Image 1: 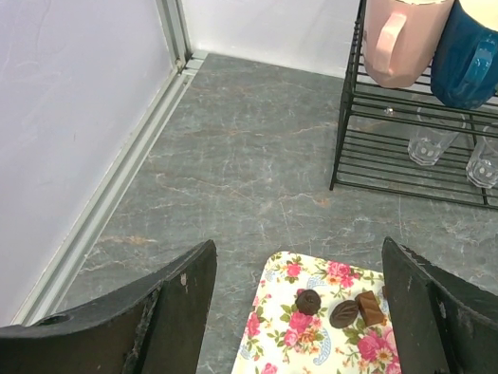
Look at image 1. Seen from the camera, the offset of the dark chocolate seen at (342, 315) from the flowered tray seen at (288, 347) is 2.3 inches right, 1.2 inches up and 0.5 inches forward.
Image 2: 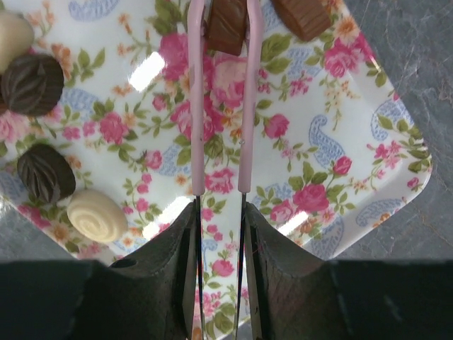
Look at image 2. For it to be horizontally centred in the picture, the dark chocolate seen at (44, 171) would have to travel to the right.
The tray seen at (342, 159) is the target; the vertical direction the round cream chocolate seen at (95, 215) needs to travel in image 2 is up.
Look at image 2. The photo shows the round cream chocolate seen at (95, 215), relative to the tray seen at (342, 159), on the left.
